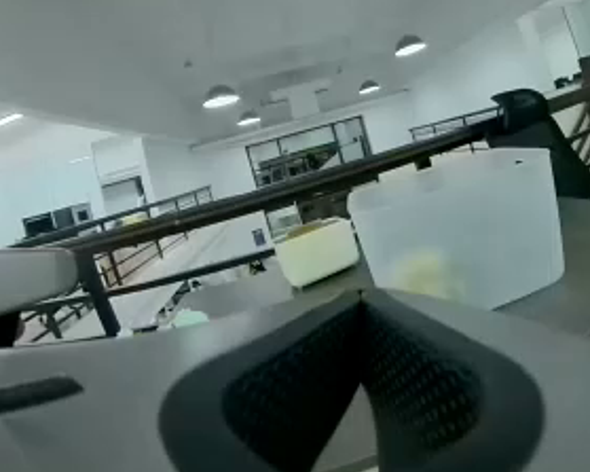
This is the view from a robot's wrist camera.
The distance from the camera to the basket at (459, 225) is 464 mm.
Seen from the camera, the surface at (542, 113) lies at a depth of 998 mm.
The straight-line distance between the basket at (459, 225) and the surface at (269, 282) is 652 mm.
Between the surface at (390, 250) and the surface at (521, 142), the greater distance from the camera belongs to the surface at (521, 142).
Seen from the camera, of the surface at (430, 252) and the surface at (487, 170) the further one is the surface at (487, 170).
